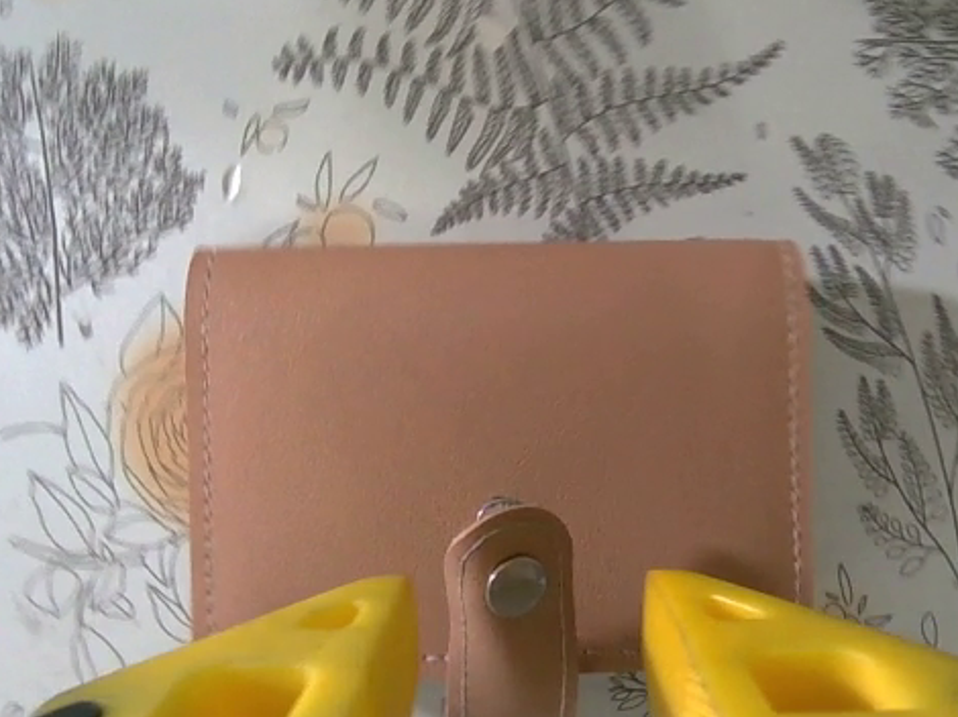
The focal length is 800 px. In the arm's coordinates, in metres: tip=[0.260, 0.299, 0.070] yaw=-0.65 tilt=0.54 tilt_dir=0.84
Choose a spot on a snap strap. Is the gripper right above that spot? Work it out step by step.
Snap strap: pixel (510, 605)
Spot straight below the gripper: (521, 568)
Offset right in the picture: about -0.002 m
Offset up in the picture: about -0.005 m
Picture right, in the arm's axes = (cos(yaw), sin(yaw)) = (cos(-0.65), sin(-0.65)) = (0.796, -0.605)
Picture up, in the arm's axes = (-sin(yaw), cos(yaw)) = (0.605, 0.796)
Move = offset right * picture right + offset up * picture up = -0.002 * (0.796, -0.605) + (-0.005) * (0.605, 0.796) = (-0.005, -0.003) m
Goal = tip + move = (0.260, 0.299) + (-0.005, -0.003) = (0.255, 0.296) m
Distance to move = sqrt((-0.005)^2 + (-0.003)^2) = 0.006 m
Lined up (within 0.02 m)? 0.006 < 0.02, so yes
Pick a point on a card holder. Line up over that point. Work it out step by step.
Card holder: pixel (498, 414)
Spot straight below the gripper: (521, 568)
Offset right in the picture: about -0.003 m
Offset up in the picture: about 0.023 m
Picture right, in the arm's axes = (cos(yaw), sin(yaw)) = (cos(-0.65), sin(-0.65)) = (0.796, -0.605)
Picture up, in the arm's axes = (-sin(yaw), cos(yaw)) = (0.605, 0.796)
Move = offset right * picture right + offset up * picture up = -0.003 * (0.796, -0.605) + 0.023 * (0.605, 0.796) = (0.012, 0.020) m
Goal = tip + move = (0.260, 0.299) + (0.012, 0.020) = (0.272, 0.319) m
Distance to move = sqrt(0.012^2 + 0.020^2) = 0.023 m
Lined up before moving (within 0.02 m)? 0.023 >= 0.02, so no
